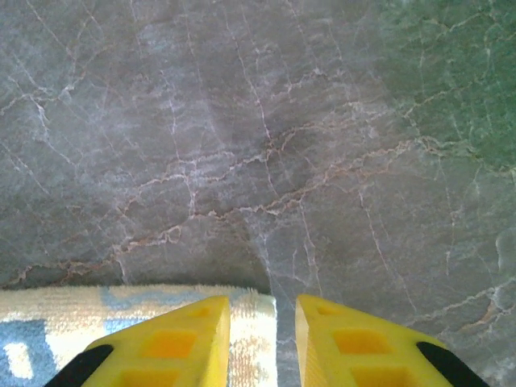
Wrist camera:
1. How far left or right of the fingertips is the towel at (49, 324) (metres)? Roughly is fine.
I'd say 0.08 metres left.
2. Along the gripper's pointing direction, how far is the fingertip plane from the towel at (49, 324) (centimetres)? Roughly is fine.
About 1 centimetre along the axis.
